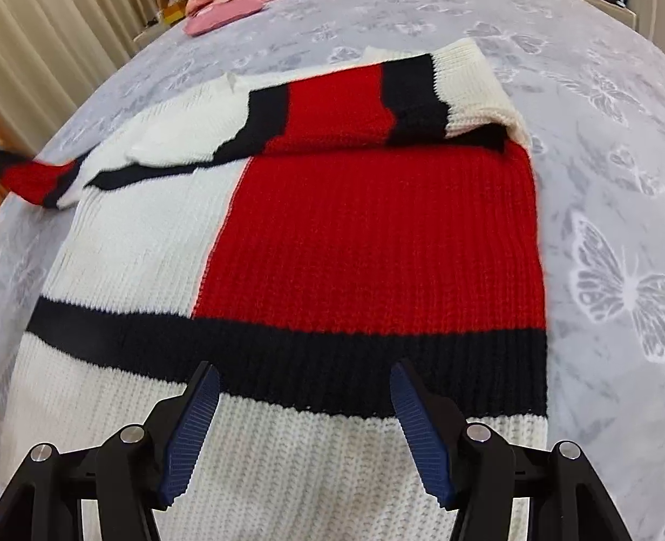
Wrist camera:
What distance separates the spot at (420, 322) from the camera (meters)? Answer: Looks like 0.174 meters.
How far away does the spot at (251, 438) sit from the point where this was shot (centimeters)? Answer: It's about 16.2 centimeters away.
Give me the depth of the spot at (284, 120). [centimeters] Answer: 29.9 centimeters or so.
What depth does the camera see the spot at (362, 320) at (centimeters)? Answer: Depth: 18.3 centimeters.
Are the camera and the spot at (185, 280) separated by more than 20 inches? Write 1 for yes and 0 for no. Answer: 0
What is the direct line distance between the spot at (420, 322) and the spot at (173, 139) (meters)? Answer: Roughly 0.349 meters in a straight line.
